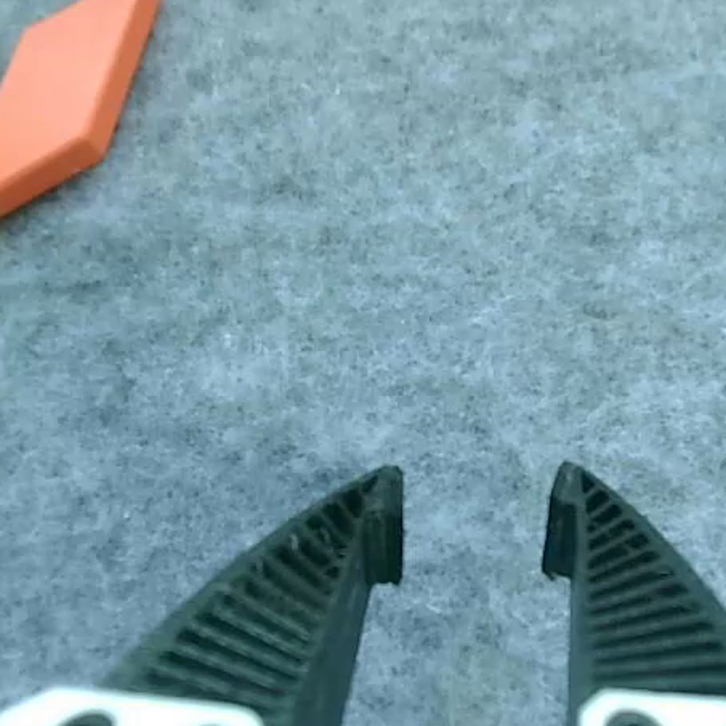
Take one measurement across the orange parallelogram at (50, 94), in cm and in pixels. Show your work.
Actual size ≈ 2.7 cm
Edges: (6, 76), (118, 122)
Size in the image = sqrt((118 - 6)^2 + (122 - 76)^2) = 121 px
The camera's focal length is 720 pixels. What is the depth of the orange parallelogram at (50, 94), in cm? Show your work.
Distance = focal length * actual size / size in the image = 720 * 2.7 / 121 = 16.1 cm
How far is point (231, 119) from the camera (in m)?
0.171
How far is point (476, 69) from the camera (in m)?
0.172
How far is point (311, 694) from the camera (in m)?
0.087
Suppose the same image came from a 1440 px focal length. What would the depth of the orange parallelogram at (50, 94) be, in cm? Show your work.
Distance = focal length * actual size / size in the image = 1440 * 2.7 / 121 = 32.1 cm
